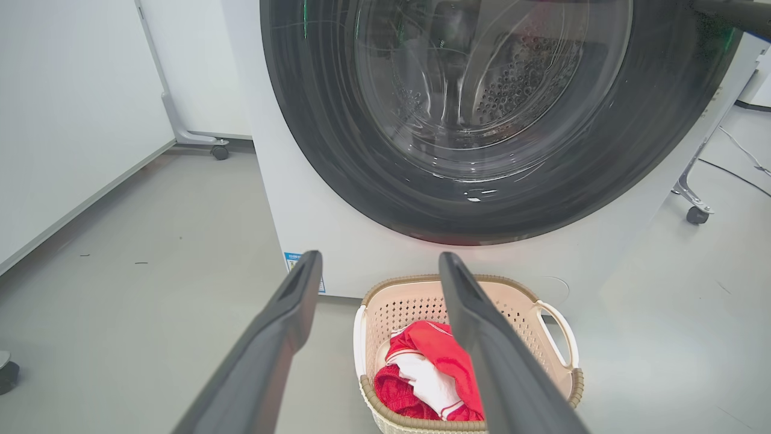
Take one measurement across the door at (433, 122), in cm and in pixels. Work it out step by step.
True size: about 44.3 cm
Opposite edges: (287, 122), (693, 122)
Apparent size = 693 - 287 = 406 px
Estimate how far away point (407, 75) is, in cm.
36.3
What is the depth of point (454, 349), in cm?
42.3
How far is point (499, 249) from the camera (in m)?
0.475
